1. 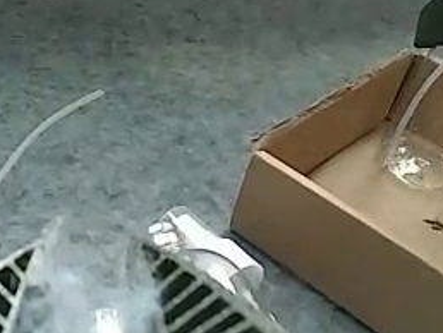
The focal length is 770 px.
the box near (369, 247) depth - 11.4 in.
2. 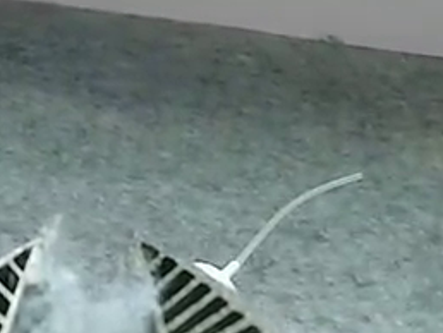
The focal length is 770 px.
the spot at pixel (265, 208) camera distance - 14.0 in.
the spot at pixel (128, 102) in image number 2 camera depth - 15.5 in.
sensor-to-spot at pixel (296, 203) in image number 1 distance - 11.8 in.
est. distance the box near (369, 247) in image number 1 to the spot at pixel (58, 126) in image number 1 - 5.9 in.
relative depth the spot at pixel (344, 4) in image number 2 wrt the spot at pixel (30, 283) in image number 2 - 14.9 in.
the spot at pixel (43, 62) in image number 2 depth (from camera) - 15.9 in.
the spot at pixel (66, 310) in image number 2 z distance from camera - 4.6 in.
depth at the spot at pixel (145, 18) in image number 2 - 18.6 in.
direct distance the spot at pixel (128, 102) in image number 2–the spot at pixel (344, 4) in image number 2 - 6.8 in.
